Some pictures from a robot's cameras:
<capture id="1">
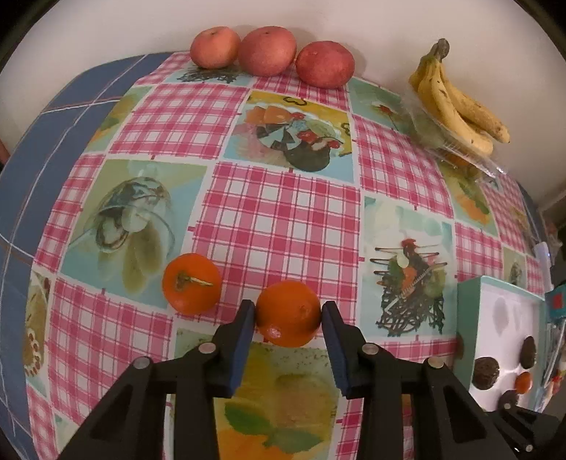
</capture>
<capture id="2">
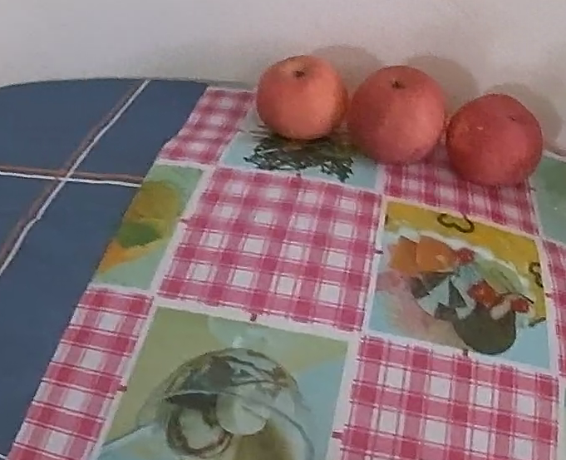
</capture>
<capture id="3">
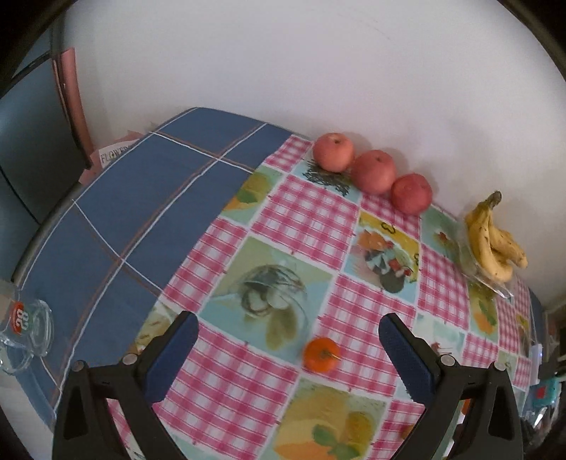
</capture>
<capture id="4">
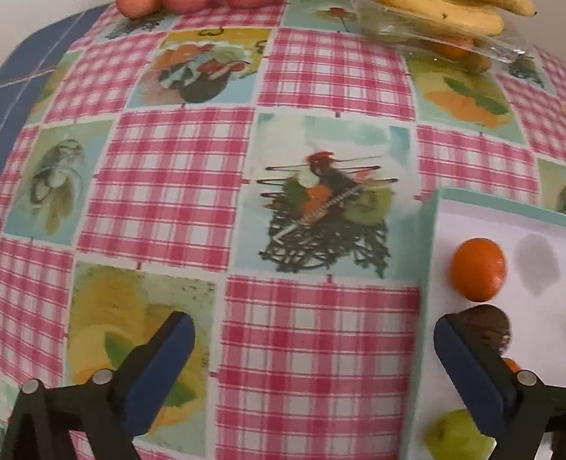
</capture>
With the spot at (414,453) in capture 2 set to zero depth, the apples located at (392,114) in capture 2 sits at 134 mm.
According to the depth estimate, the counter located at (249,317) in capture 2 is 287 mm from the camera.
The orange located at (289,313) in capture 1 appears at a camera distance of 109 mm.
